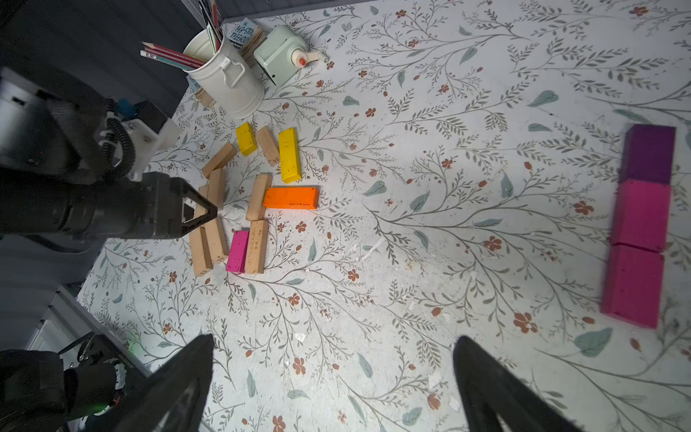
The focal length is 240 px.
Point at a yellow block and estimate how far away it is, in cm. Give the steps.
Pixel: (291, 173)
Edges: (286, 129), (292, 182)
Size in pixels = sqrt((292 - 286)^2 + (182 - 129)^2) = 53 px
True size: about 9.3 cm
Depth = focal length * true size / size in pixels = 240 * 9.3 / 53 = 42.1 cm
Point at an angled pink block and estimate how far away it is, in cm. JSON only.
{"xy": [241, 237], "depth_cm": 38.1}
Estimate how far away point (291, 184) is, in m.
0.40
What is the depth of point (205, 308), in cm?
38.0
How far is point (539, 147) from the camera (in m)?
0.28
